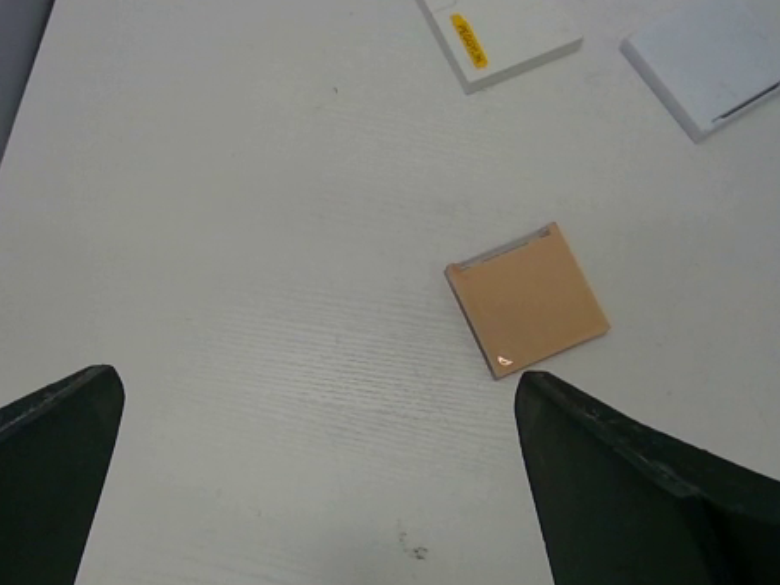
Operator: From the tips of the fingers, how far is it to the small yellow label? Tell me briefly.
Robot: approx 12.6in
